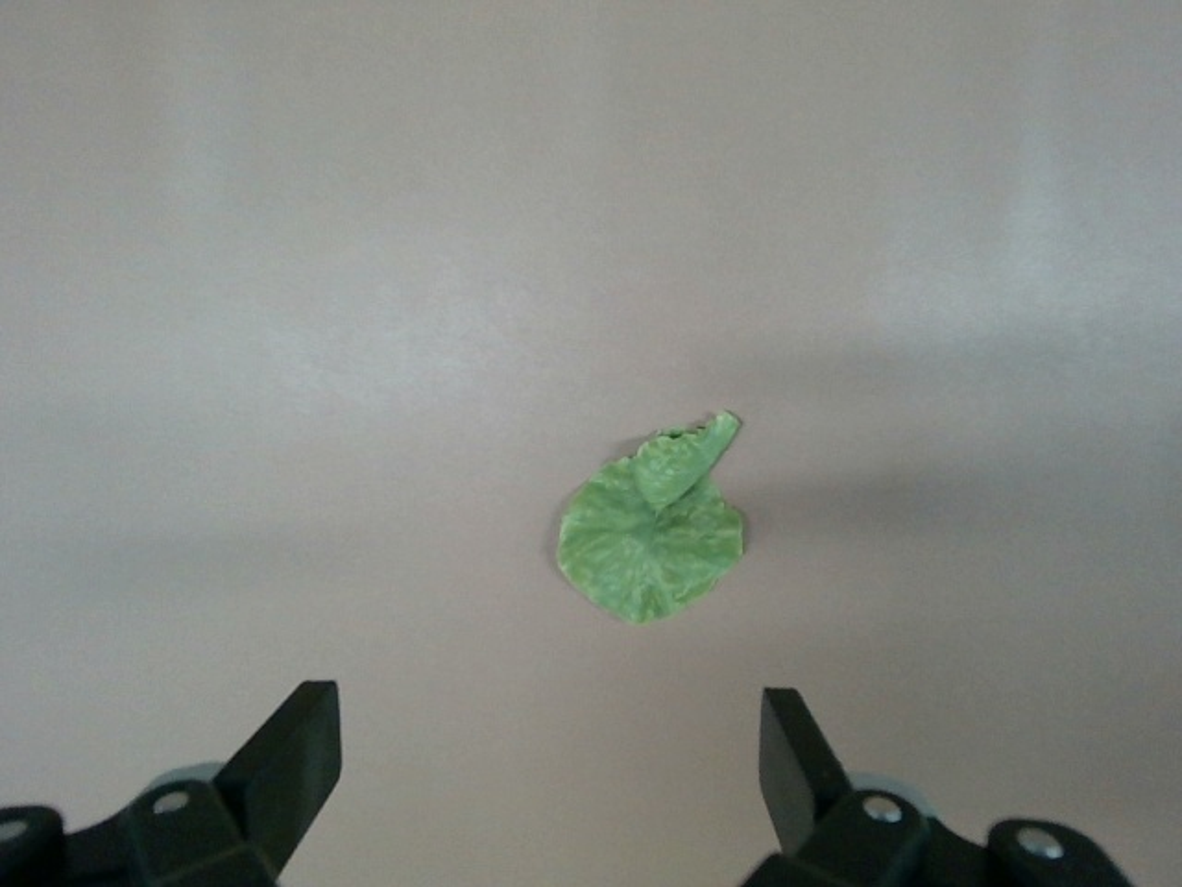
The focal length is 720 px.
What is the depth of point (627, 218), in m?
0.433
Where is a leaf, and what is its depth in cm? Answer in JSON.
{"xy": [641, 558], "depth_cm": 45.6}
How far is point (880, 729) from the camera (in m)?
0.468
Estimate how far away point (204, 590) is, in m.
0.476
